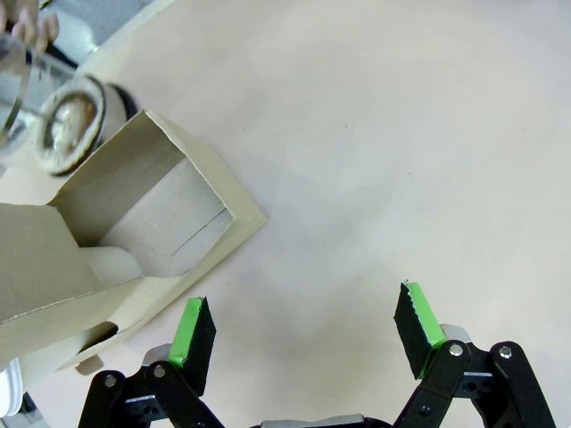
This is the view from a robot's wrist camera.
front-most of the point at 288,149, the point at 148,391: point at 148,391
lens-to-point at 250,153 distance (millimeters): 247
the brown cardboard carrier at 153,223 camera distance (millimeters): 256
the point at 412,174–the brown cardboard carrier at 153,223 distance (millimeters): 211
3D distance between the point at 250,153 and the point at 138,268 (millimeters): 133
